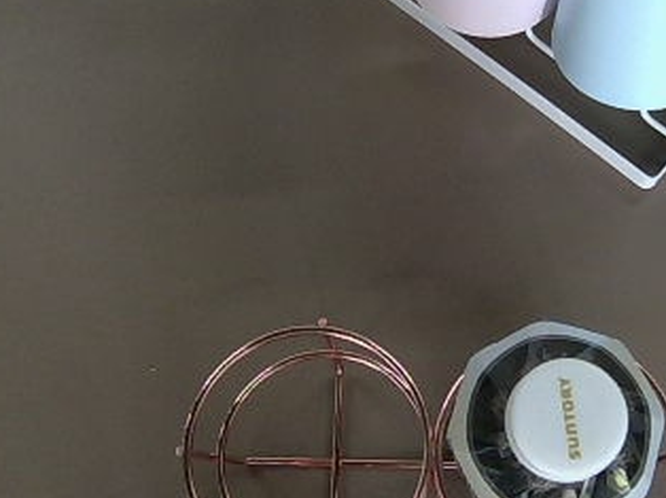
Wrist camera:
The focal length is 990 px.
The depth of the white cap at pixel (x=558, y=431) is 33.8 cm.
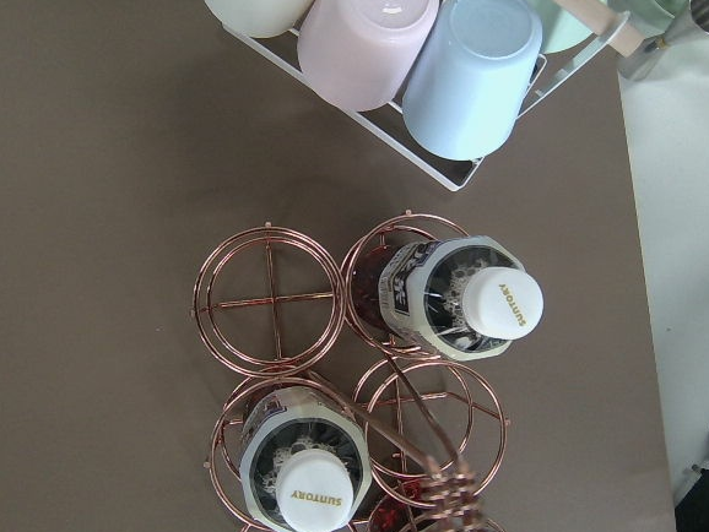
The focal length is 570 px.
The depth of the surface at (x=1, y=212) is 42.1 cm.
